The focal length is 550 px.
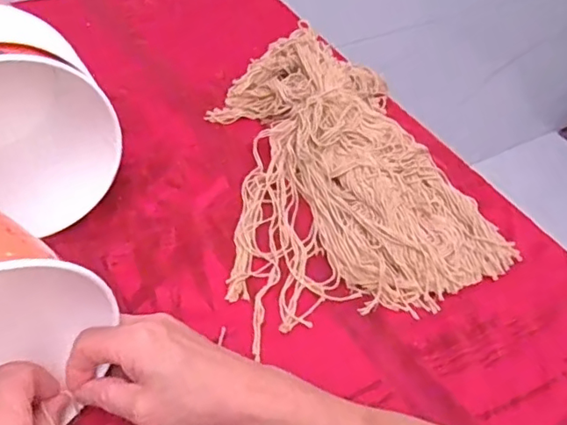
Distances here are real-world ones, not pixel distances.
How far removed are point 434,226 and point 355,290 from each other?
0.330ft

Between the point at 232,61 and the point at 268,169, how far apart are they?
0.743 ft

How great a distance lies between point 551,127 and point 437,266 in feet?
5.649

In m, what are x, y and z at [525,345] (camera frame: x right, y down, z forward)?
(0.201, 0.110, 0.459)

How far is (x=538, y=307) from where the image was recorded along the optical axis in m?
0.482

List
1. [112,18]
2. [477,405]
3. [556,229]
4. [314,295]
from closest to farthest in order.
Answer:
[477,405] < [314,295] < [112,18] < [556,229]

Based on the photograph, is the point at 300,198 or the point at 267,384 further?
the point at 300,198

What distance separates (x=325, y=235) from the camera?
1.673ft

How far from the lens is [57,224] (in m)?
0.484

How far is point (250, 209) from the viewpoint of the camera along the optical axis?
1.740 ft

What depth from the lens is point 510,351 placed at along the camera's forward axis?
0.456 meters

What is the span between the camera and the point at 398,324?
46.2 cm

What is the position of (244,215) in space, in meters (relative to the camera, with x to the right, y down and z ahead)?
(-0.037, 0.003, 0.525)

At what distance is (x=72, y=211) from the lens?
0.492 meters

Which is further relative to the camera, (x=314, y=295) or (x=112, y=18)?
(x=112, y=18)

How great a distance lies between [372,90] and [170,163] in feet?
0.891

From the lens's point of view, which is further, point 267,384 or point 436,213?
point 436,213

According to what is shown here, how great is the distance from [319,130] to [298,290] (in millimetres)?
198

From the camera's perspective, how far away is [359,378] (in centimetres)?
42.7

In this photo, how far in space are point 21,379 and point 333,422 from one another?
188 mm

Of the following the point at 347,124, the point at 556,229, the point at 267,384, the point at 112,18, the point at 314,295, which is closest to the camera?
the point at 267,384

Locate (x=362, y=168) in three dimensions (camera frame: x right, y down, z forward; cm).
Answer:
(7.9, -4.5, 55.7)

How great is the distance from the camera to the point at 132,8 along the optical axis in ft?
2.555
